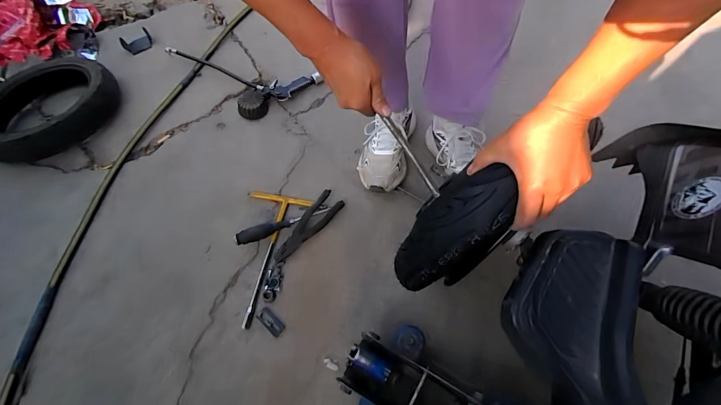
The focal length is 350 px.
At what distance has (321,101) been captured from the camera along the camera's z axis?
920mm

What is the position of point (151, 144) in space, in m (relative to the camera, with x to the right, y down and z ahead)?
(-0.522, -0.144, 0.879)

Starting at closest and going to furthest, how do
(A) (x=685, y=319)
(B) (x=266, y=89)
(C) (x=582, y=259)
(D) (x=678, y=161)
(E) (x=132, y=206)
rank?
1. (A) (x=685, y=319)
2. (C) (x=582, y=259)
3. (D) (x=678, y=161)
4. (E) (x=132, y=206)
5. (B) (x=266, y=89)

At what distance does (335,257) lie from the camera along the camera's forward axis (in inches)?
28.55

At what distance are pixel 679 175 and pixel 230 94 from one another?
3.093 feet

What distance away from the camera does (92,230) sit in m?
0.756

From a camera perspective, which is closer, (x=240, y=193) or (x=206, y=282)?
(x=206, y=282)

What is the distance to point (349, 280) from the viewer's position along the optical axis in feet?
2.316

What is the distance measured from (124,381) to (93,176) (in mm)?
544

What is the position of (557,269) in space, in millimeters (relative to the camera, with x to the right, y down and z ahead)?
(212, 72, 379)

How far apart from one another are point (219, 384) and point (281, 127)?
57.5 cm

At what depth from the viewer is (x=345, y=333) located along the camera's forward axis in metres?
0.660

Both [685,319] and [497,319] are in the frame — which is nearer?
[685,319]

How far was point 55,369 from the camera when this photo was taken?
634mm

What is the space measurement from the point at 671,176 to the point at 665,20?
261mm

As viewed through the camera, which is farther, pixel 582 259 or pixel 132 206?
pixel 132 206

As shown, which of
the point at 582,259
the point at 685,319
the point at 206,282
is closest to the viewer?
the point at 685,319

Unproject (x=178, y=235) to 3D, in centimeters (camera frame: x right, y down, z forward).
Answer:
(-40.1, 7.3, 77.5)

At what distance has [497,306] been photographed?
0.636 m

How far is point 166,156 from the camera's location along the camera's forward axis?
86.6 cm

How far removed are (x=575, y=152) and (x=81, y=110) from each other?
1.089 metres

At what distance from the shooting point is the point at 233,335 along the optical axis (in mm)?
660

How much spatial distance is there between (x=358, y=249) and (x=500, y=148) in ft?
1.369
